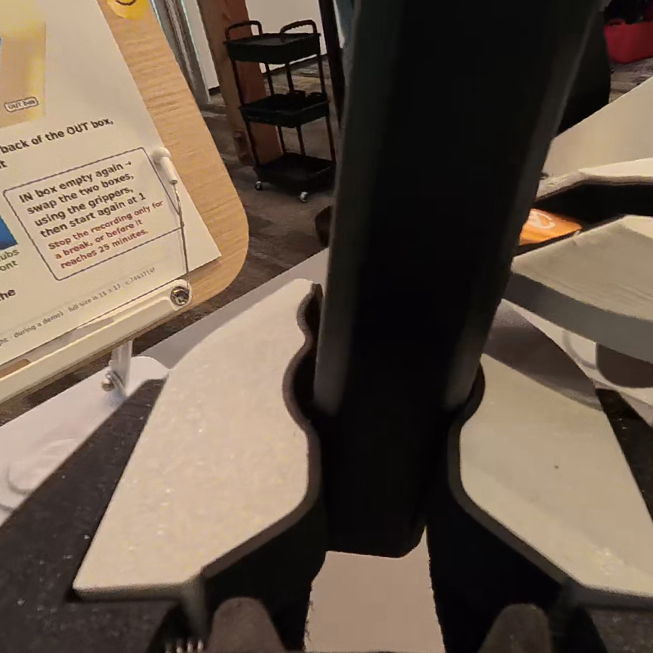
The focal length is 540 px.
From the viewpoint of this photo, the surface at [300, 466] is 7.8 cm away.
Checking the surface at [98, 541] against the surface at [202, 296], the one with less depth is the surface at [98, 541].
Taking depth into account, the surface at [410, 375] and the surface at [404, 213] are 2.4 cm apart.
